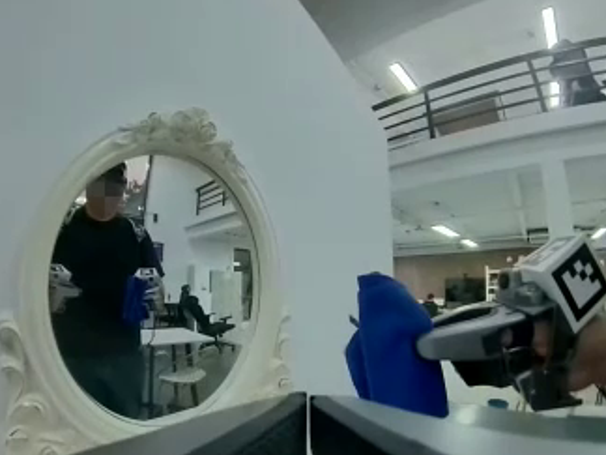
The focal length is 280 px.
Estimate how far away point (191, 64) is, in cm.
58.4
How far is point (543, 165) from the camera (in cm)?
218.6
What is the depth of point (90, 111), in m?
0.422
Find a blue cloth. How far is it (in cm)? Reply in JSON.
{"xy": [395, 347], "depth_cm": 24.4}
